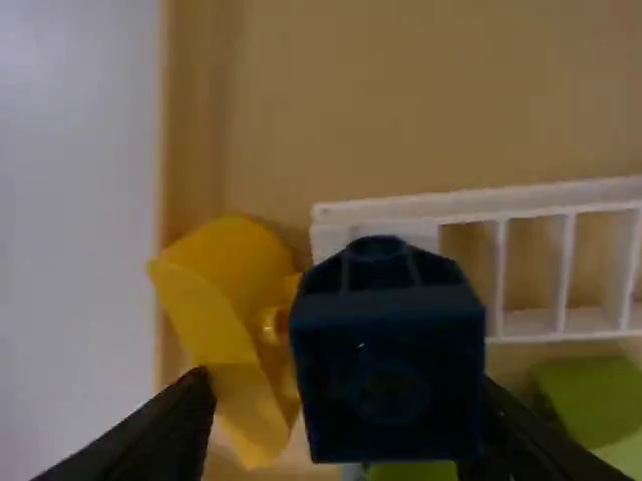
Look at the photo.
From the lens, the spot at pixel (213, 462) is about 0.149m away.
Along the optical axis, the spot at pixel (38, 352) is offset behind the spot at pixel (524, 170) by 0.035m.
Comparing the spot at pixel (13, 281) with the spot at pixel (335, 241), the object at greater depth is the spot at pixel (13, 281).
